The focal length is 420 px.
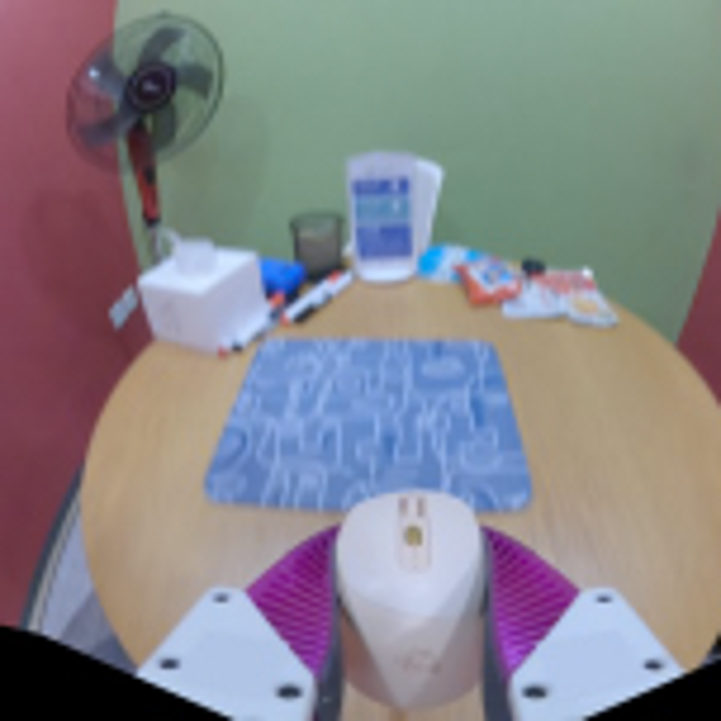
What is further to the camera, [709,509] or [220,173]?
[220,173]

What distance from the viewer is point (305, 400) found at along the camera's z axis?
0.446m

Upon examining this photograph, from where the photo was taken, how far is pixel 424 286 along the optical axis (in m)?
0.653

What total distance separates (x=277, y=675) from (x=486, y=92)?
143.3 centimetres

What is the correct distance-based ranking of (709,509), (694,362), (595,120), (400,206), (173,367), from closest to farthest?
1. (709,509)
2. (173,367)
3. (400,206)
4. (595,120)
5. (694,362)

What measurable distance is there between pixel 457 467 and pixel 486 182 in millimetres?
1199

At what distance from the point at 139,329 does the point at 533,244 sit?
1.640m

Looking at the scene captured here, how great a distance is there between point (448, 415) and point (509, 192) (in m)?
1.153

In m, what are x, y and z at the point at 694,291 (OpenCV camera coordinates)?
(1.445, -0.326, 1.361)

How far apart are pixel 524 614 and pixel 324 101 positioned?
55.87 inches

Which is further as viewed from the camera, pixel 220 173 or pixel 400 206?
pixel 220 173

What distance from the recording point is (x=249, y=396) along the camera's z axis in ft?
1.506

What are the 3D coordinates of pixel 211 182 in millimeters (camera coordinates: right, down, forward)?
(-564, -652, 1360)

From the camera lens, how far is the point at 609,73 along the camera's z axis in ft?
3.071

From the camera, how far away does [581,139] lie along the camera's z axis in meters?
1.115

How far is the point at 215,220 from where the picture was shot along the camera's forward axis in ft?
4.769

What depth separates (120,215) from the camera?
139.9 cm

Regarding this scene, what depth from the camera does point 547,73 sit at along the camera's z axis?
99.7 cm

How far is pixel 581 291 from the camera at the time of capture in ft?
2.025

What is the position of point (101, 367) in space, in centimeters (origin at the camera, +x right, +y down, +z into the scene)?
(-101.6, 1.6, 138.7)

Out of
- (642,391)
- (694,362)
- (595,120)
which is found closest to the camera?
(642,391)

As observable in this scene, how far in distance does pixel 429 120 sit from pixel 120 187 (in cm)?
121.0
